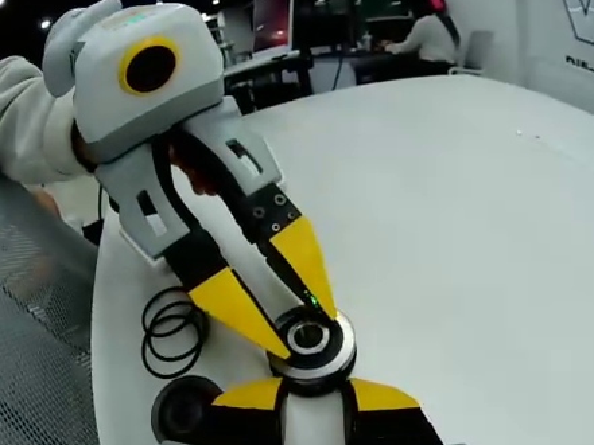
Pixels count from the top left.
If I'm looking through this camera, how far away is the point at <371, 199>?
239 mm
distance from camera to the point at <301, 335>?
122 mm
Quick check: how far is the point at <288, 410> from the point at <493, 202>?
227 mm
